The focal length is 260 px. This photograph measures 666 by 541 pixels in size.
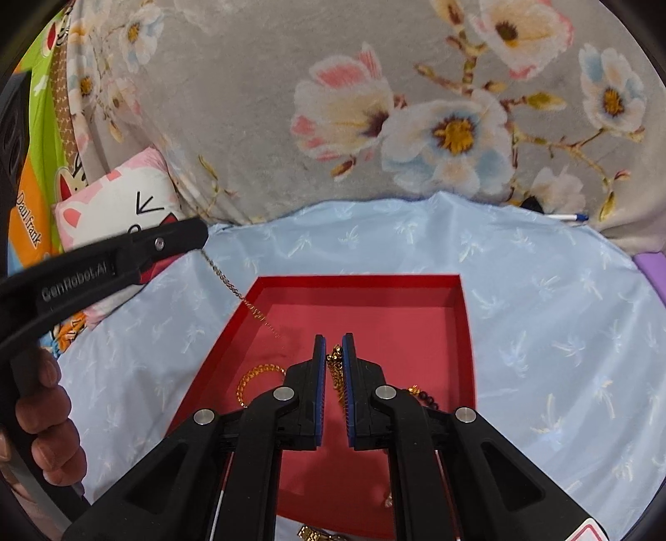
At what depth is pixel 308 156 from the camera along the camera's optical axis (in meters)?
0.416

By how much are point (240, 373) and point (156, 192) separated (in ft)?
1.602

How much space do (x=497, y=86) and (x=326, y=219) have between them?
1.226 feet

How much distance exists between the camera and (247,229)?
0.527 meters

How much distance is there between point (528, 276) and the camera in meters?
0.260

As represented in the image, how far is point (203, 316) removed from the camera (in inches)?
13.97

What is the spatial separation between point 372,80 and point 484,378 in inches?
15.53

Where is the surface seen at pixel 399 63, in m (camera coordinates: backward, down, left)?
(-0.250, -0.295, -0.089)

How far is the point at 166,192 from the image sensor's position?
503 millimetres

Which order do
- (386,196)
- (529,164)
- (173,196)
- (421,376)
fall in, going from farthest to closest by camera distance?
1. (173,196)
2. (386,196)
3. (529,164)
4. (421,376)

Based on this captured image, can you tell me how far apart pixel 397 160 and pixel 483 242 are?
190 millimetres

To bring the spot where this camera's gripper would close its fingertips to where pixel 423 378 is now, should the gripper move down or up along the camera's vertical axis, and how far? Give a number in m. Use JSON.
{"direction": "down", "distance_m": 0.055}

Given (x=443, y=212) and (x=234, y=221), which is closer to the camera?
(x=443, y=212)

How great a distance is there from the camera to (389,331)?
27.1 centimetres

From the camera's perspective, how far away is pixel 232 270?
41.7 centimetres

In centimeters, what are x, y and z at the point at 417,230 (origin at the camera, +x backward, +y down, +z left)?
(-36.5, -7.4, -12.3)

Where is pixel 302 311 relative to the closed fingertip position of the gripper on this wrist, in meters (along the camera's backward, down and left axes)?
(-0.193, 0.004, 0.041)

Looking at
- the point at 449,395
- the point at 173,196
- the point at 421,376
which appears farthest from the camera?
the point at 173,196

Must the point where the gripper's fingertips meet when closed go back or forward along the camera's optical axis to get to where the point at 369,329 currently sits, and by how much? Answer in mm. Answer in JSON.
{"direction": "forward", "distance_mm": 149}

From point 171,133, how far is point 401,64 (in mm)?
477

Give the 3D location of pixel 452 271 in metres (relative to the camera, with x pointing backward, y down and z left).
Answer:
(-0.303, -0.011, -0.150)

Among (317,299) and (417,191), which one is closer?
(317,299)

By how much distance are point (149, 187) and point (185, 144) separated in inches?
5.56

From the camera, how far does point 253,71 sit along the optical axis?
296mm

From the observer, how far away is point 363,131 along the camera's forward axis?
0.356 meters

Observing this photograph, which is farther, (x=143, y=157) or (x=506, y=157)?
(x=143, y=157)

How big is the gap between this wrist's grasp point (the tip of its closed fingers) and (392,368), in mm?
130
